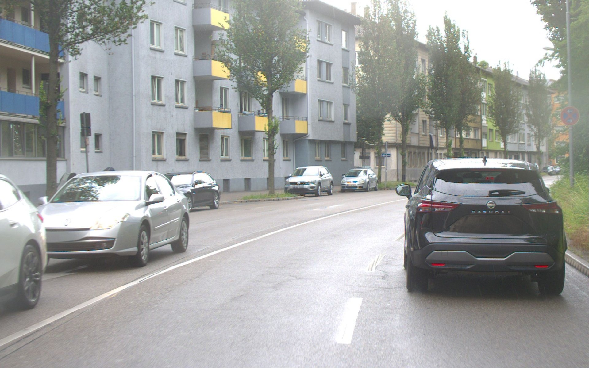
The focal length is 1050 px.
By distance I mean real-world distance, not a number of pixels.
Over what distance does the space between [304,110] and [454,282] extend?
59.3 m

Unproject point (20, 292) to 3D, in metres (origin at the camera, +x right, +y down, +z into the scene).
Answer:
(-2.80, 1.15, 10.83)

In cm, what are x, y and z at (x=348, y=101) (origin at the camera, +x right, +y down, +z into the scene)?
(400, -562, 7565)

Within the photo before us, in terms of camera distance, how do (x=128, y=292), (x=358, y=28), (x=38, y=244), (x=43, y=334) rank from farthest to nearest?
(x=358, y=28), (x=128, y=292), (x=38, y=244), (x=43, y=334)

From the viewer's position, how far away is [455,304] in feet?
37.0

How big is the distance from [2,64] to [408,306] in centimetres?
3201

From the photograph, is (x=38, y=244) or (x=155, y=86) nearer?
(x=38, y=244)

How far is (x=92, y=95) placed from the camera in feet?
153

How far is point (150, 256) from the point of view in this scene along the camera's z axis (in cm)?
1561

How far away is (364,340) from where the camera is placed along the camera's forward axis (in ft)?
30.9

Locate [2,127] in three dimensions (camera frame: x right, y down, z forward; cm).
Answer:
(-1117, -203, 4046)

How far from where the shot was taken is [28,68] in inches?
1694

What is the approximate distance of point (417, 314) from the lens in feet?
36.4

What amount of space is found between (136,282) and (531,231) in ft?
17.9

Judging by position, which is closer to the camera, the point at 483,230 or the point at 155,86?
the point at 483,230

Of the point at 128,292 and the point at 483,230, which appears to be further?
the point at 128,292

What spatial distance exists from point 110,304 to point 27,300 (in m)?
1.36

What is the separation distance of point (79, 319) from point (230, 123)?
4621cm

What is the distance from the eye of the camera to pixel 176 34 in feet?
174

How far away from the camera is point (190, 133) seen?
54565mm

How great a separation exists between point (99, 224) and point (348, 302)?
4.58 meters

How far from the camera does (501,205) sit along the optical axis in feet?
36.8

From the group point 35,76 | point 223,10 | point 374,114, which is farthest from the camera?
point 374,114
